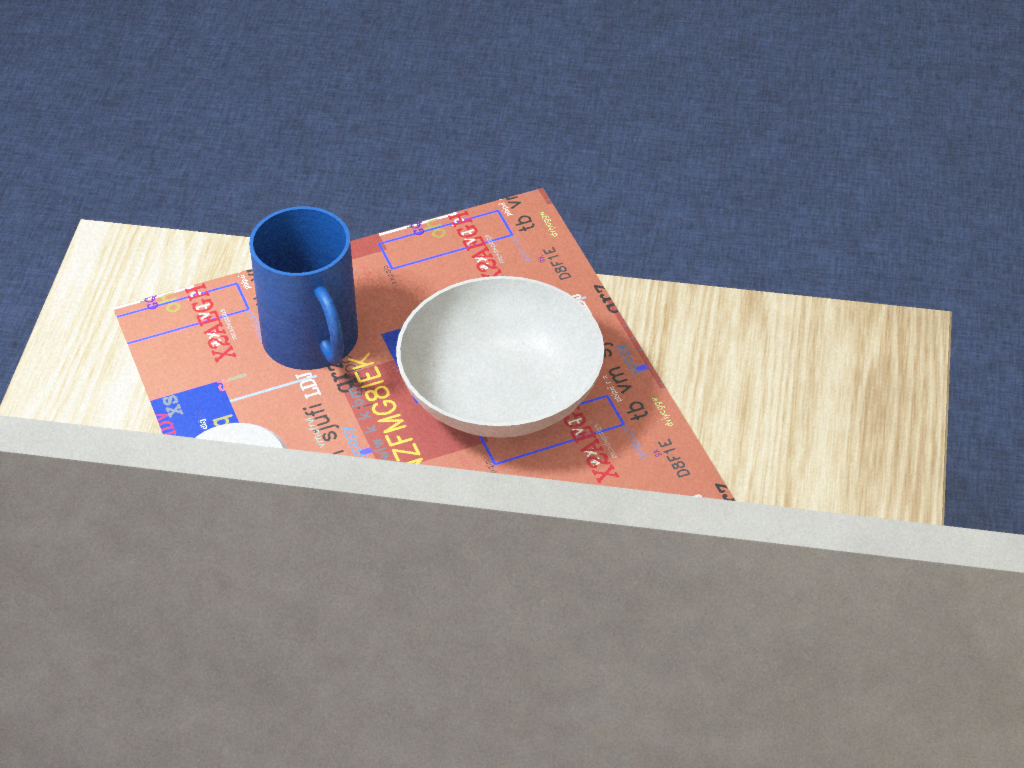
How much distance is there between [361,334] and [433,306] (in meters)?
0.07

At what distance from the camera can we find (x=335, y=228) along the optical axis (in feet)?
5.80

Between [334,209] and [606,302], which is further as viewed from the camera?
[334,209]

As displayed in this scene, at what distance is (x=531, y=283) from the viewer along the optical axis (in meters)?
1.79

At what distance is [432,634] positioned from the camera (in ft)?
3.27

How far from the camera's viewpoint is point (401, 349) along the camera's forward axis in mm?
1742

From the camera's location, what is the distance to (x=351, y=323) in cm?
178.7

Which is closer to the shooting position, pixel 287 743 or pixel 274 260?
pixel 287 743

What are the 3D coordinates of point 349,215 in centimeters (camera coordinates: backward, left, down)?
(-288.0, 21.2, -21.9)

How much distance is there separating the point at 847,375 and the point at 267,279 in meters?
0.47

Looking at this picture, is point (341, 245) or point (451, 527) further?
point (341, 245)

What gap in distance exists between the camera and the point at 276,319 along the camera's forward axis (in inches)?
69.18

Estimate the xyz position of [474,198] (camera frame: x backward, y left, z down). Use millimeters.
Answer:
(-2900, 49, -243)

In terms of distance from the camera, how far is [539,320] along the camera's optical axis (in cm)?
179.6

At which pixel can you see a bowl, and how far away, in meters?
(500, 355), 1.794 meters

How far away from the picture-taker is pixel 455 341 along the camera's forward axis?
5.883 ft

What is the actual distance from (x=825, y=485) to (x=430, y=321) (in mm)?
342

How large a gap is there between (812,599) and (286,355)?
35.85 inches
